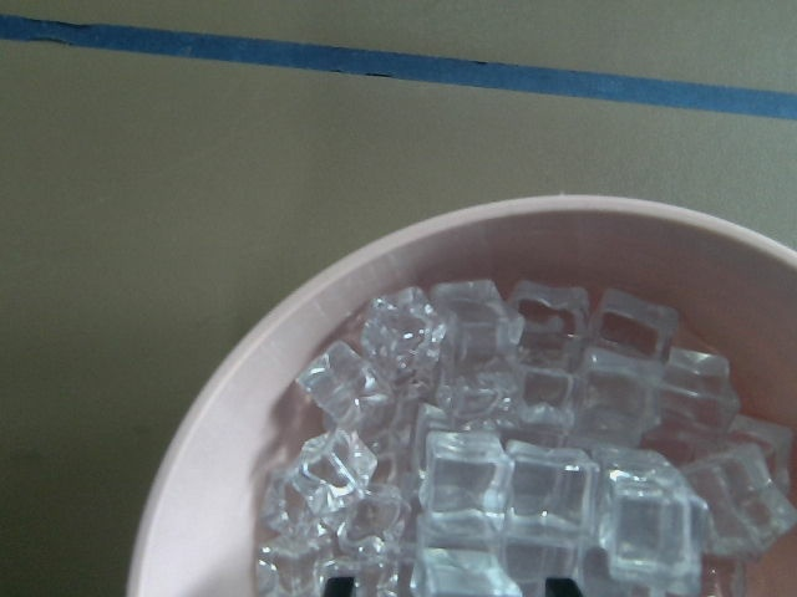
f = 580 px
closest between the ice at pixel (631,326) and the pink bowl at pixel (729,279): pink bowl
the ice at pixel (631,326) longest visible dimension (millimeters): 24
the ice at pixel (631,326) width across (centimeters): 1.7
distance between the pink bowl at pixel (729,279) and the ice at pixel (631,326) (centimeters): 3.7
